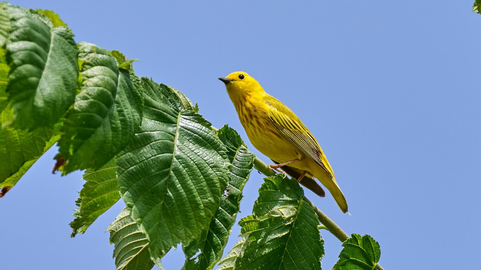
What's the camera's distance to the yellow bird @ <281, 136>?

It's about 16.6 inches away.

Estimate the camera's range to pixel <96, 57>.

Roughly 8.8 inches.

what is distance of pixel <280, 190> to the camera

Its depth is about 11.1 inches.

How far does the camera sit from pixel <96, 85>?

Its depth is about 8.6 inches.

